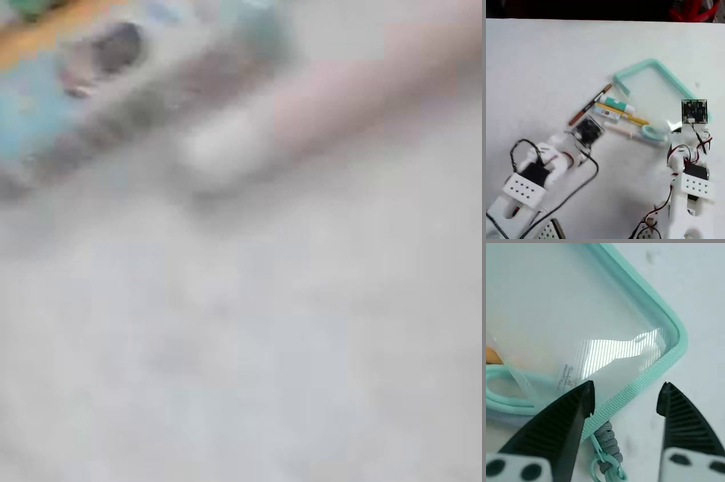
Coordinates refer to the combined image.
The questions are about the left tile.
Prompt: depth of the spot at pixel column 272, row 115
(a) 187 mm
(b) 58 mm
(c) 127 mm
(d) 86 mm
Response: a

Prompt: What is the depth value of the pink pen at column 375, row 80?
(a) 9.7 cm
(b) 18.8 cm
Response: b

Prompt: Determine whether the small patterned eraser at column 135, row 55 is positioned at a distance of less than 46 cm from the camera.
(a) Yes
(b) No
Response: a

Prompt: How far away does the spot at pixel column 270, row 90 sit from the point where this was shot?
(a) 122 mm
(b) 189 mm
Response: b

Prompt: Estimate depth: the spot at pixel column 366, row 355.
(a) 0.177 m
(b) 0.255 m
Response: a

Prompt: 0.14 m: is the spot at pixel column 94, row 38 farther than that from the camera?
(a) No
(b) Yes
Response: b

